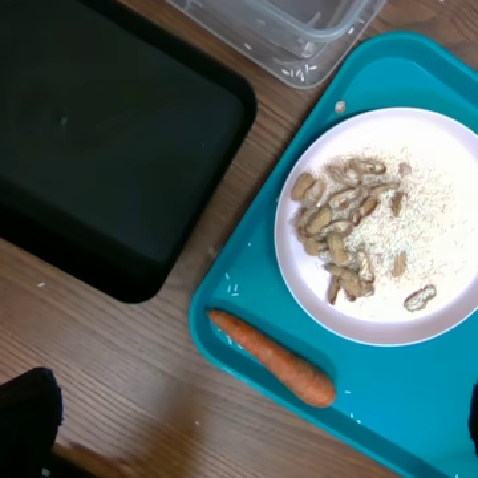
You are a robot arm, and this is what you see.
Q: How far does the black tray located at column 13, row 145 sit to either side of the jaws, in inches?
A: 7.9 to the left
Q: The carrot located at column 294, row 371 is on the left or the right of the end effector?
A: right
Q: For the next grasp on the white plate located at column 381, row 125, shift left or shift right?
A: right
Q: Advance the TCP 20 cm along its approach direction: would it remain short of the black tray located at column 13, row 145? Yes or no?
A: yes
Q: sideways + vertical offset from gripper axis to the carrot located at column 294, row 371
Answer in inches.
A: 0.9 to the right, 7.0 down
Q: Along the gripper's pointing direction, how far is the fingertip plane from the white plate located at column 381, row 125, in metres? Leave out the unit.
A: 0.266
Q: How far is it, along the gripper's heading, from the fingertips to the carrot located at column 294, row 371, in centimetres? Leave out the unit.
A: 19.7
